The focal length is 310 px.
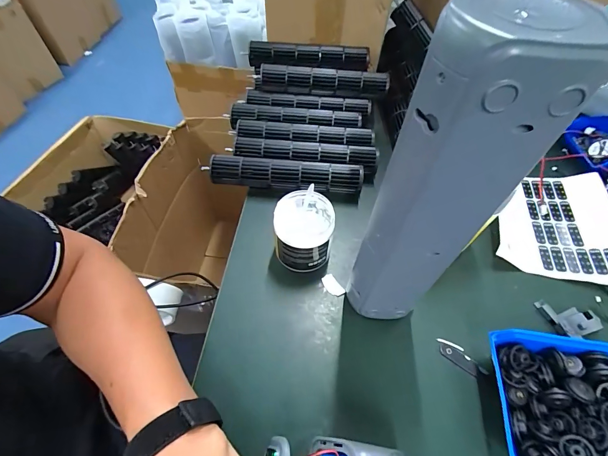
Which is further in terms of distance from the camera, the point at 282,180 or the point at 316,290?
the point at 282,180

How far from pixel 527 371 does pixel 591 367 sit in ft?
0.172

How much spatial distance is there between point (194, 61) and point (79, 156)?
0.666 meters

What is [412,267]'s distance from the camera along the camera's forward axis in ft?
0.876

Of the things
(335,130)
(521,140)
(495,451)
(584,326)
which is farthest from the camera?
(335,130)

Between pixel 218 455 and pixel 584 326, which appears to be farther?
pixel 584 326

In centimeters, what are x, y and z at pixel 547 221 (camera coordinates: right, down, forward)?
(36.5, -1.0, 46.9)

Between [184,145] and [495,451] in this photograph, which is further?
[184,145]

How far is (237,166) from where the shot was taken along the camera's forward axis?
47.4 cm

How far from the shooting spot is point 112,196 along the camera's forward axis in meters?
1.352

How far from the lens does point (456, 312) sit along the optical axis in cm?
38.5

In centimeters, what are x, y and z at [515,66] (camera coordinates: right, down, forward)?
(8.9, -6.8, 13.2)

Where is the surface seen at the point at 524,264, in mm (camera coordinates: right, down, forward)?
(296, 50, 420)

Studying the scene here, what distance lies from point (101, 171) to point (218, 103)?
0.610 metres

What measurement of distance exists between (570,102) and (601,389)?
29.5cm

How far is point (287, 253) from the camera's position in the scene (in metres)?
0.380

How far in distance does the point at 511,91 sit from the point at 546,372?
0.301 metres

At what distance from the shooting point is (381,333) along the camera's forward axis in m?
0.376

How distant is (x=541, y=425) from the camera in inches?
11.28

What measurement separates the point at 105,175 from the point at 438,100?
4.953ft

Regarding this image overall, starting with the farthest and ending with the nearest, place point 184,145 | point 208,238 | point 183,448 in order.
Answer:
point 208,238 > point 184,145 > point 183,448

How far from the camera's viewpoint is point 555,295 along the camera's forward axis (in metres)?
0.404

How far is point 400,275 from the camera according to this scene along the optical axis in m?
0.282
